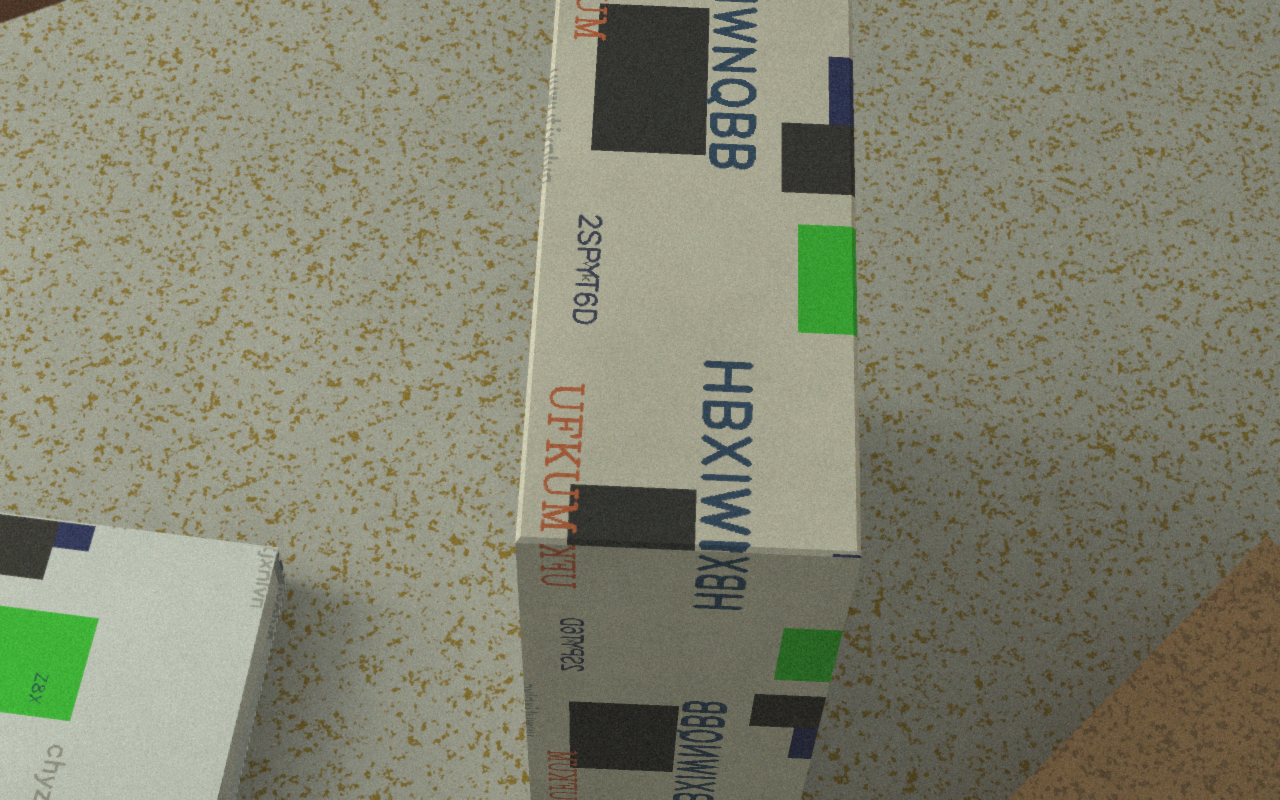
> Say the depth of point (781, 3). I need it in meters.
Around 0.404 m
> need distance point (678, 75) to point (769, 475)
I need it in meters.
Around 0.085 m
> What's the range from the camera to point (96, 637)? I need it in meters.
Around 0.629 m
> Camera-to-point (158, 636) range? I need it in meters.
Around 0.629 m
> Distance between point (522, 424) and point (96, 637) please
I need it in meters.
Around 0.152 m
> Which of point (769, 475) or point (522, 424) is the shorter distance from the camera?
Point (769, 475)
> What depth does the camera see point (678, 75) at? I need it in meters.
Around 0.395 m
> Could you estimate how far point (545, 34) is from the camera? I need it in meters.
Around 0.779 m
